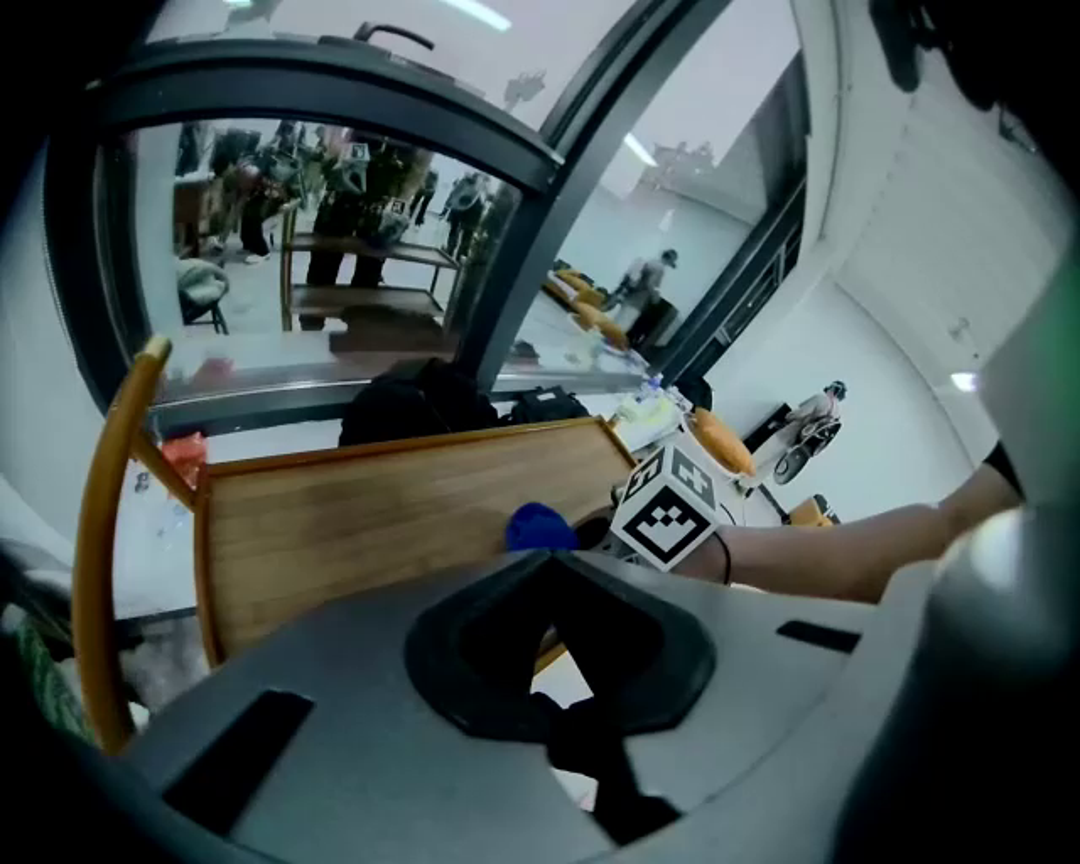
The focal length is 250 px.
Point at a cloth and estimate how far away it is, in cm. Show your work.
Position in the image: (540, 529)
Endpoints: (506, 527), (569, 525)
Span in the image = sqrt((569 - 506)^2 + (527 - 525)^2) = 63 px
Real span ≈ 6.9 cm
Depth = focal length * real span / span in the image = 250 * 6.9 / 63 = 27.4 cm
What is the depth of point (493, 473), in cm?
34.5
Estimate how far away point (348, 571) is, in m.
0.187
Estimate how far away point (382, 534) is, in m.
0.226
